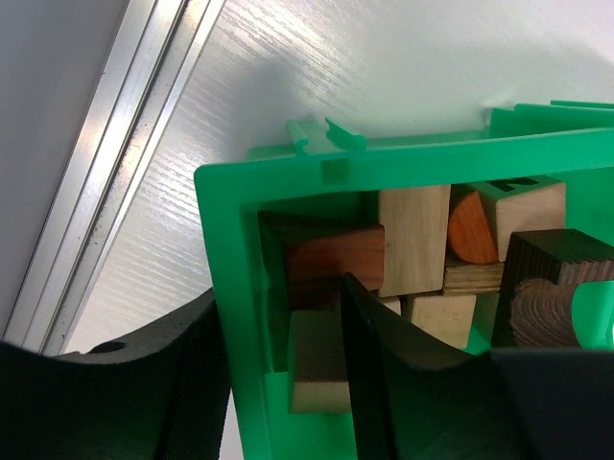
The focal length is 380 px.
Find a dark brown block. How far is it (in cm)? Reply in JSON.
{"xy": [322, 249], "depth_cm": 14.1}
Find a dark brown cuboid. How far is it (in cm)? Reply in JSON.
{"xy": [566, 256], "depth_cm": 13.5}
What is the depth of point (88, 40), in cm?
14.5
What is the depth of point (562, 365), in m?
0.03
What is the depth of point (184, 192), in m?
0.17
